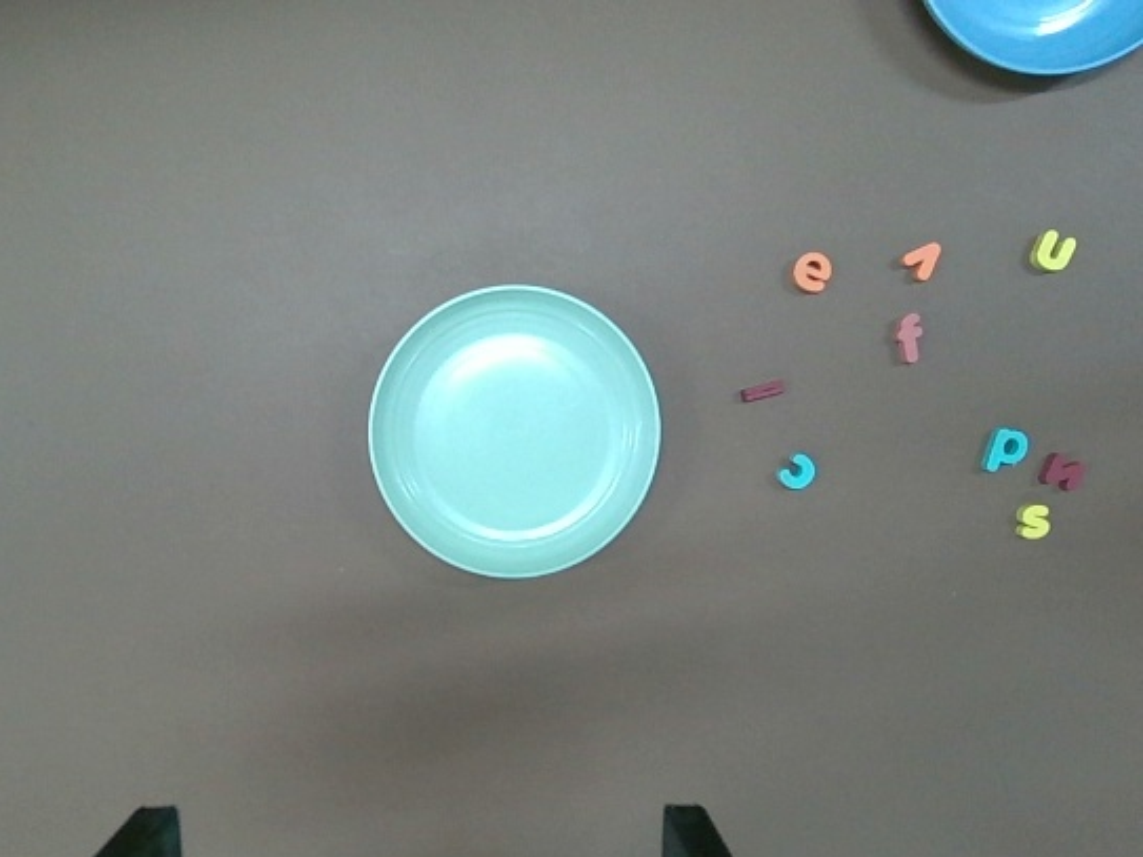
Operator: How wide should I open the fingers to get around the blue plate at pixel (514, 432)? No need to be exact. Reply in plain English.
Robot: The real width of the blue plate at pixel (514, 432) is roughly 20 centimetres.
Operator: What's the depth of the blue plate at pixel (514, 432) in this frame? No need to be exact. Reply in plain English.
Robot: The distance from the camera to the blue plate at pixel (514, 432) is 57 centimetres.
